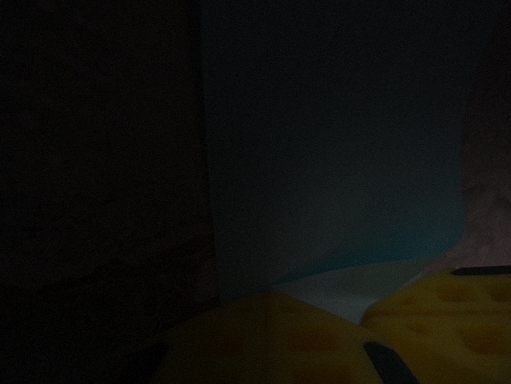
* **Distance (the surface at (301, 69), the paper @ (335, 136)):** 2.2 centimetres.
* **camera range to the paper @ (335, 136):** 8.3 centimetres.
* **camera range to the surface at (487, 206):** 15.5 centimetres.
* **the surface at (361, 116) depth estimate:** 8.5 centimetres.
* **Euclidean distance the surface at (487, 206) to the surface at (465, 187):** 3.4 centimetres.
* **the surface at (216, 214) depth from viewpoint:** 7.2 centimetres.
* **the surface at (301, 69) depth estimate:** 6.9 centimetres.
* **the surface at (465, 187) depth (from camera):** 13.4 centimetres.
